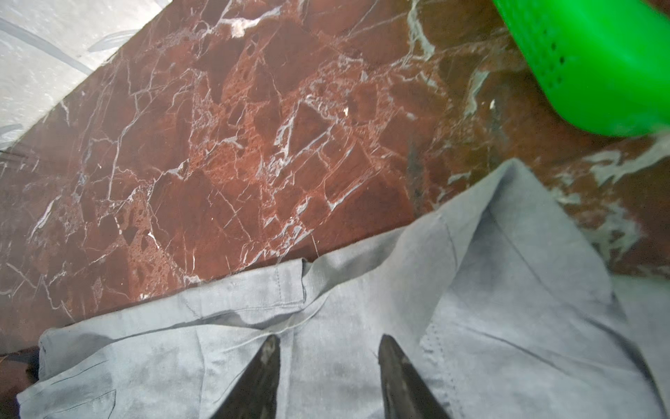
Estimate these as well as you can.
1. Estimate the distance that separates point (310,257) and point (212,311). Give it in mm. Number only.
111
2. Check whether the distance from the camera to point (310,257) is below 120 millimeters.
No
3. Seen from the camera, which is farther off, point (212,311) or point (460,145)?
point (212,311)
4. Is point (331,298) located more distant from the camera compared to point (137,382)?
No
